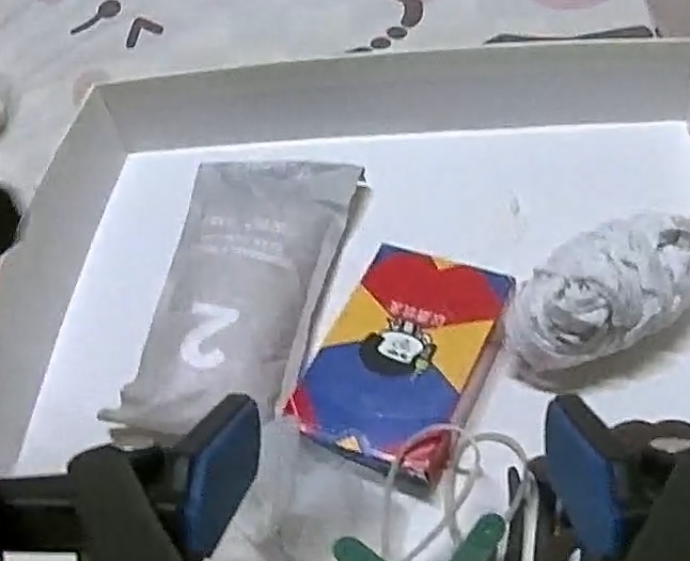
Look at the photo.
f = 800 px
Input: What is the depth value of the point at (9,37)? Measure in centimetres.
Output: 51.6 centimetres
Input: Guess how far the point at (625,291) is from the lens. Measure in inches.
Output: 10.8 inches
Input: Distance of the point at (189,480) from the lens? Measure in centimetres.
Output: 10.3 centimetres
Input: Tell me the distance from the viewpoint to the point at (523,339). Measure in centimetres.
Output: 28.6 centimetres
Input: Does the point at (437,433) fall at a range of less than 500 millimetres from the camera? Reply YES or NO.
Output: YES
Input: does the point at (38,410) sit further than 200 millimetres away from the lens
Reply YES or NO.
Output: YES
